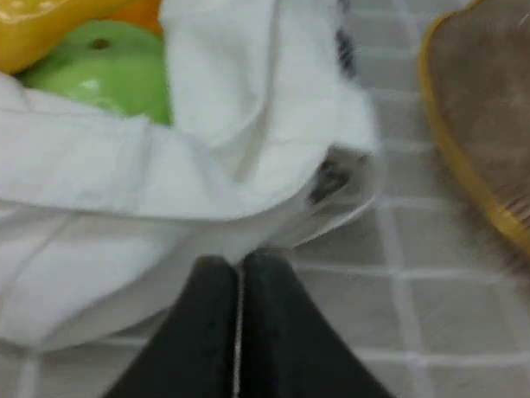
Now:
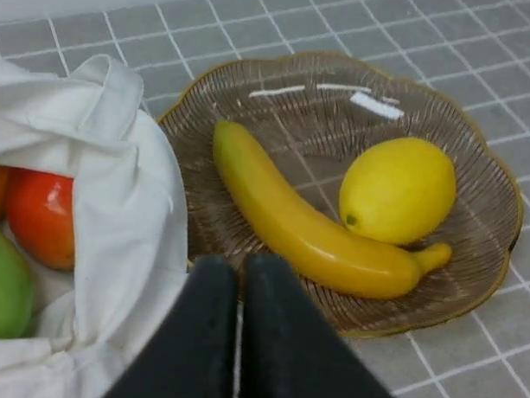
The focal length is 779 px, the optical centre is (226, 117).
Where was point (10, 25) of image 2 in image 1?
out of view
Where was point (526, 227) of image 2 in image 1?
out of view
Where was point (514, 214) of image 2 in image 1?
out of view
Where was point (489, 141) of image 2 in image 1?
out of view
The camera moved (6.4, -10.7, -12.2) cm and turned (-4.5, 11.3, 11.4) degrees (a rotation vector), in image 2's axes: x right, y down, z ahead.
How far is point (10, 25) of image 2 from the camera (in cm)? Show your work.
In image 1: out of view, so can't triangulate
Estimated depth: about 65.3 cm
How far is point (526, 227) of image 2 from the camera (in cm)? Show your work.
In image 1: out of view, so can't triangulate
Estimated depth: about 55.1 cm
